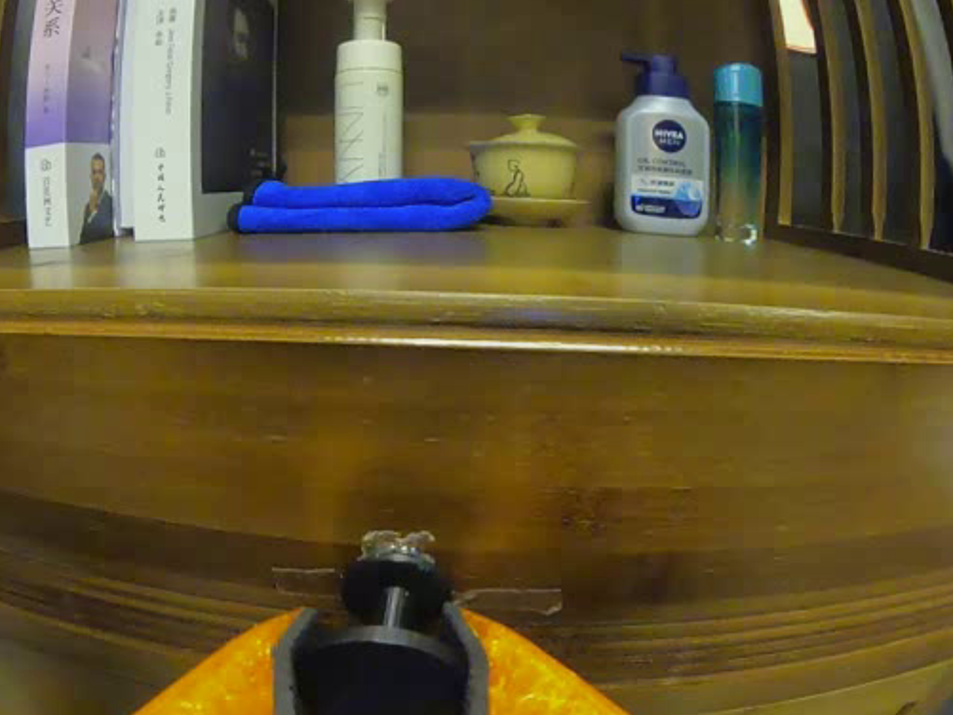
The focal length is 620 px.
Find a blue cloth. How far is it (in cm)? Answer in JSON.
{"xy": [390, 204], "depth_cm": 32.2}
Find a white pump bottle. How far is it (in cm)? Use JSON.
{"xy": [366, 57], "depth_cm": 34.4}
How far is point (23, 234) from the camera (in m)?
0.330
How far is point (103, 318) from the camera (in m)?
0.141
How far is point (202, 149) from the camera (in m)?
0.300
